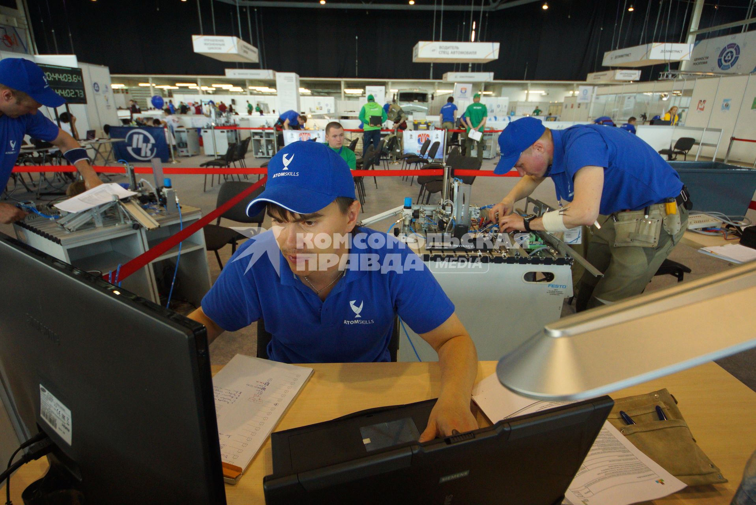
**Please tell me the depth of the man in blue cap seen at (336, 283) as seen from the camera. Use centimetres. A rough figure will do.**
100

**nearer the camera? the blue polo shirt seen at (340, 310) or the spiral notebook**
spiral notebook

**please estimate depth for the blue baseball cap seen at (305, 179)
Use centimetres. A rough figure will do.**
84

